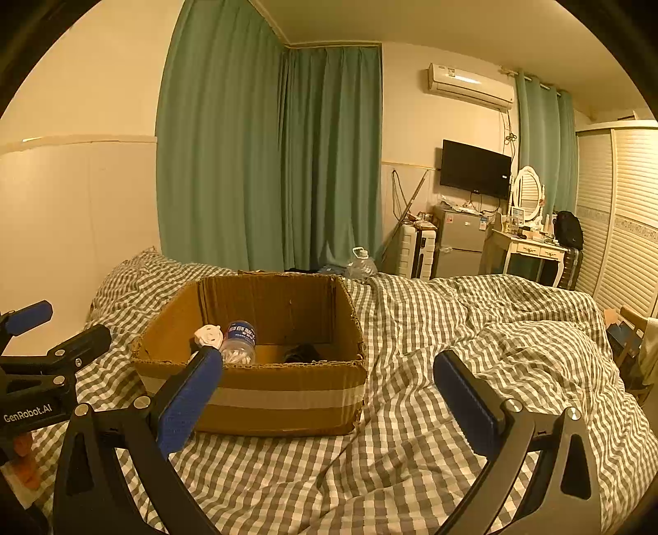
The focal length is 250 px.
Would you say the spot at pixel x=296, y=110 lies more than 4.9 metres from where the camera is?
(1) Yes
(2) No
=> (2) No
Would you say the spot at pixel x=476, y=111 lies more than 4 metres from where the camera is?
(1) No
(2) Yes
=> (1) No
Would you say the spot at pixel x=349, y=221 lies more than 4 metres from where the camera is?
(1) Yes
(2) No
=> (2) No
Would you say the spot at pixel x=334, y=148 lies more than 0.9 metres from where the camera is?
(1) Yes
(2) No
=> (1) Yes
